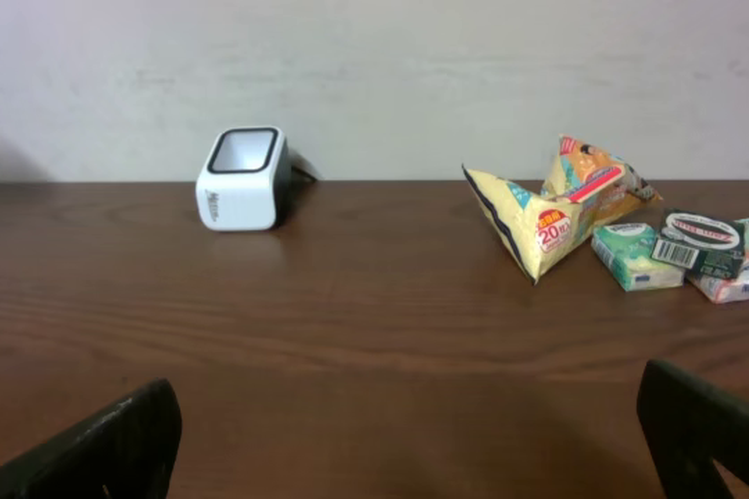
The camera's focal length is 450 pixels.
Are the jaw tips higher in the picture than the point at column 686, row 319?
No
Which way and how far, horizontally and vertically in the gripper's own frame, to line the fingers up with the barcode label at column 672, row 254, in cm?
22.8 cm to the right, then 9.0 cm down
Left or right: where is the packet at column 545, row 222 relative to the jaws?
Right
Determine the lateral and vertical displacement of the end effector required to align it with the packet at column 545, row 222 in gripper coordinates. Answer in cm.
13.0 cm to the right, then 7.5 cm down
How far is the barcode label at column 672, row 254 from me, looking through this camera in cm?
Approximately 37.5 cm
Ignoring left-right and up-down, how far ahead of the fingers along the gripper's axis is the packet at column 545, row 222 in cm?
Approximately 30.5 cm
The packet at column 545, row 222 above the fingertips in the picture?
Yes
